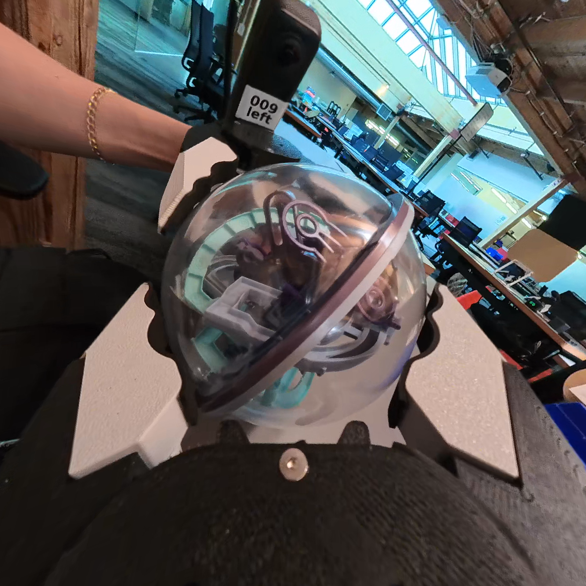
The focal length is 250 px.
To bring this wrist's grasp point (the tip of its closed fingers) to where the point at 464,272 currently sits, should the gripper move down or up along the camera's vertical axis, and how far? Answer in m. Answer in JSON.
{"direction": "up", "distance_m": 0.148}

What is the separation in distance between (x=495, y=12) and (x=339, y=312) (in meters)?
6.462

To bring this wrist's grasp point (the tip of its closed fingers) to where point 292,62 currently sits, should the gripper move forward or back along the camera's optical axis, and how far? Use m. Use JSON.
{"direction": "forward", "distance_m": 0.030}

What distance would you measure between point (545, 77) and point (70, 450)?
22.159ft

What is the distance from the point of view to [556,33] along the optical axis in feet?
11.085

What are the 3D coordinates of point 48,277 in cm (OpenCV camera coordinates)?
(-22.9, -1.4, 23.0)

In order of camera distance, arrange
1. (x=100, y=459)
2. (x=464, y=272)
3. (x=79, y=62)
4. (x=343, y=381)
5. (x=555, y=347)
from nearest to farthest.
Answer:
(x=100, y=459)
(x=343, y=381)
(x=79, y=62)
(x=555, y=347)
(x=464, y=272)

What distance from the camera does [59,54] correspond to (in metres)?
0.427

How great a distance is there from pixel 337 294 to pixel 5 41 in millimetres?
354

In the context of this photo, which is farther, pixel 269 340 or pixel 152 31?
pixel 152 31

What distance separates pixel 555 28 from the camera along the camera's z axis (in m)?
3.405

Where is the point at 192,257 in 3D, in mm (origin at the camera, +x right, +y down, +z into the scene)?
(-44, -15, 107)

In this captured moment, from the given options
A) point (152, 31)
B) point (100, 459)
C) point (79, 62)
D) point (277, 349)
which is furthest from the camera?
point (152, 31)

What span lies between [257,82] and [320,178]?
0.478 feet

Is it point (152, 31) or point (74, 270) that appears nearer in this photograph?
point (74, 270)

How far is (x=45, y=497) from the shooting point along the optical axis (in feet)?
0.158

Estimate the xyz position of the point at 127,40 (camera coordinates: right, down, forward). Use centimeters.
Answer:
(-244.2, -371.7, 361.9)

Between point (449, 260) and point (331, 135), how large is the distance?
3844 millimetres

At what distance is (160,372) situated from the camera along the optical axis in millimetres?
73

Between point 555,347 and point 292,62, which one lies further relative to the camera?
point 555,347

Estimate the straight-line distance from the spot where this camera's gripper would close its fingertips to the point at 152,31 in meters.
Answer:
6.513

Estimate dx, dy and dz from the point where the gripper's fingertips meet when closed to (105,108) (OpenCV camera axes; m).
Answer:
(-0.178, -0.161, 0.081)

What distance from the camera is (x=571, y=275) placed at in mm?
4341

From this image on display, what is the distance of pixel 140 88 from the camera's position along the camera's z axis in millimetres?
2705

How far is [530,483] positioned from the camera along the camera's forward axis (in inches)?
1.99

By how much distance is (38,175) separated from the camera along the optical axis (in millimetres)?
283

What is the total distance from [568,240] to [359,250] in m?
2.165
